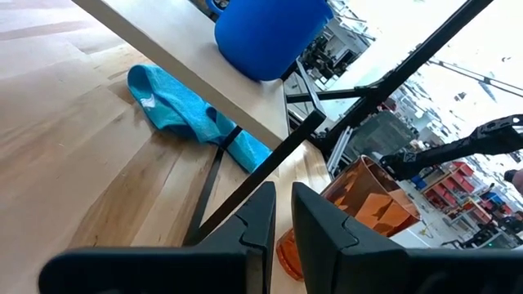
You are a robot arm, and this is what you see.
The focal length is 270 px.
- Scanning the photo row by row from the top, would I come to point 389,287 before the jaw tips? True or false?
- False.
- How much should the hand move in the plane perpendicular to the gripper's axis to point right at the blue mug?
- Go 8 mm to the left and 75 mm up.
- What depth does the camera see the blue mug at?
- 220 mm, roughly.
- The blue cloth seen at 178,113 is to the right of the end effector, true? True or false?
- False.
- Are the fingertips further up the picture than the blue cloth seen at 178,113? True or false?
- False.
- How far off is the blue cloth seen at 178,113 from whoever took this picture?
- The camera is 366 mm from the blue cloth seen at 178,113.
